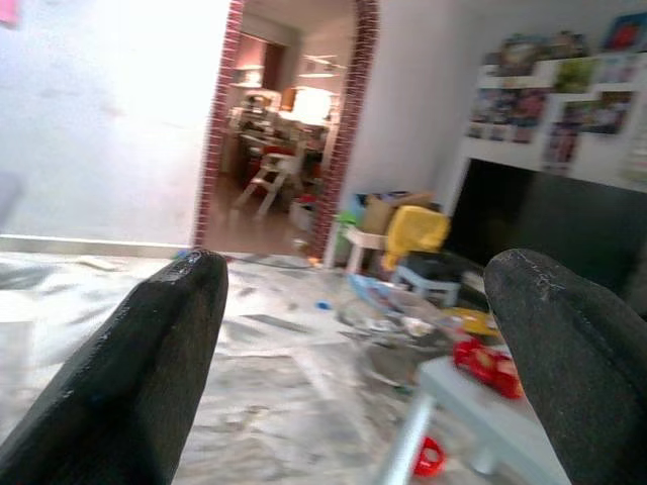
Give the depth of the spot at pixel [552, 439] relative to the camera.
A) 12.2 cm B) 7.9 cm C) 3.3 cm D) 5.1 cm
B) 7.9 cm

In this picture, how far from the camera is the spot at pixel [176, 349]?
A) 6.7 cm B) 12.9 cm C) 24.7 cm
A) 6.7 cm

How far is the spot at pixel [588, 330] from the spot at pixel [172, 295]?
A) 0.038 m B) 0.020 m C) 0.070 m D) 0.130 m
C) 0.070 m

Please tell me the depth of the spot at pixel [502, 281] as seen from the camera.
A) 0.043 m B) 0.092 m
B) 0.092 m

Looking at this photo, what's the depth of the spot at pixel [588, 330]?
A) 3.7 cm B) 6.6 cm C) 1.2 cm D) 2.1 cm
B) 6.6 cm

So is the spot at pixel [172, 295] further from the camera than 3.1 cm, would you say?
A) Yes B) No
A) Yes

